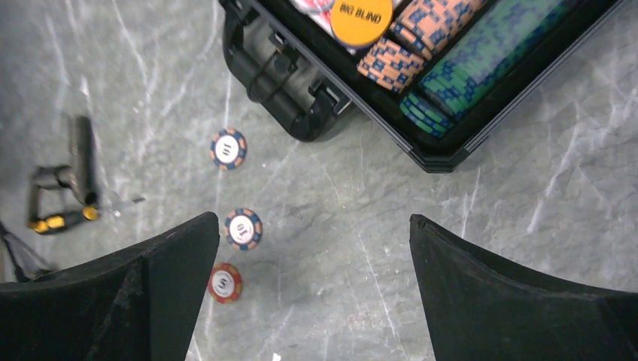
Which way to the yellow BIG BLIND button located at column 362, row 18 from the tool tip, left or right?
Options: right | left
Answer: right
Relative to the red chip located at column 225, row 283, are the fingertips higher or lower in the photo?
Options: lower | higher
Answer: higher
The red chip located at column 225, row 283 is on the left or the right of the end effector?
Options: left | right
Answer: left
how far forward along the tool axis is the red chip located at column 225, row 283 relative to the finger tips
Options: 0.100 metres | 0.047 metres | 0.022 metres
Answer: 0.047 metres
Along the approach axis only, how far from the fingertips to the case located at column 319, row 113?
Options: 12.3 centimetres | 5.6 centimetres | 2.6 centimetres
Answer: 12.3 centimetres
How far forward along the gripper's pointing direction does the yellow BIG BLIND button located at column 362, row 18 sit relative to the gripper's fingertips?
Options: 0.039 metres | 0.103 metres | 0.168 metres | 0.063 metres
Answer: 0.168 metres
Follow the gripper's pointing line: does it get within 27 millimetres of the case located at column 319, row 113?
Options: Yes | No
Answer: No
